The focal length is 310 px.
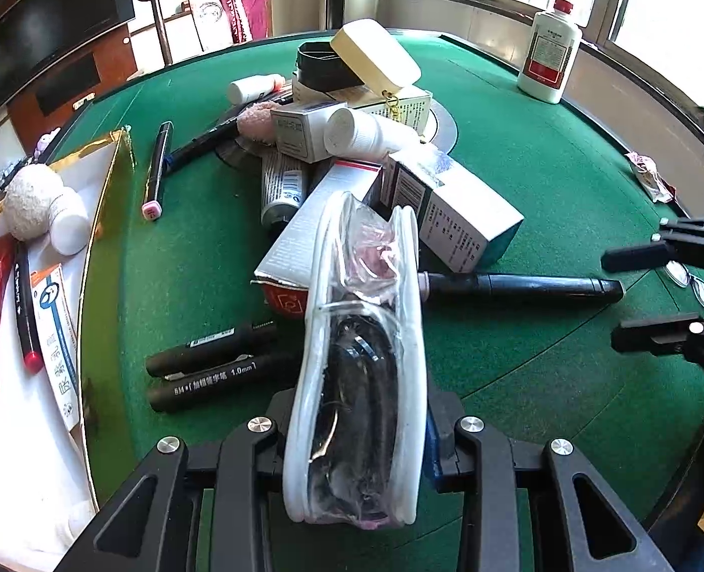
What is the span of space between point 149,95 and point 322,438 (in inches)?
20.36

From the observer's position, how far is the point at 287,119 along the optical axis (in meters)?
0.169

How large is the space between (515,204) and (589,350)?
114 millimetres

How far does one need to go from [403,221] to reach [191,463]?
0.338ft

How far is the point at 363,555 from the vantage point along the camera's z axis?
8.6 centimetres

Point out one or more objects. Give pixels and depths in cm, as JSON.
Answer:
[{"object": "gold-edged white tray", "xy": [110, 209], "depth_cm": 18.2}, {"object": "red label", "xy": [548, 55], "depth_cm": 27.8}, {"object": "long black marker", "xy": [522, 287], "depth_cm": 14.0}, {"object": "green table", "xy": [537, 176], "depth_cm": 21.8}]

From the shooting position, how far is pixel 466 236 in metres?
0.139

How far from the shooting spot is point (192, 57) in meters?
0.414

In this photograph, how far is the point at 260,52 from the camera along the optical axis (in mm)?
408

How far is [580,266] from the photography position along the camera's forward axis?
0.165 meters

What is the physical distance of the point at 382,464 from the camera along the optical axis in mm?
72

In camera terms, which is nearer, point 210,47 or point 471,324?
point 471,324

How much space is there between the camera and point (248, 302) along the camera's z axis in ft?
0.479

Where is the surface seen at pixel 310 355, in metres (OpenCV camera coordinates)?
(-0.011, 0.019, 0.083)

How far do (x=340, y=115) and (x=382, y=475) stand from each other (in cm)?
16.6

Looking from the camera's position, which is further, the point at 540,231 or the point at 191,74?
the point at 191,74

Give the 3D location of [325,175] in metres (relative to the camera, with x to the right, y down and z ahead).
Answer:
(-0.014, -0.059, 0.159)

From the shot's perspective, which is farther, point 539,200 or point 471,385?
point 539,200
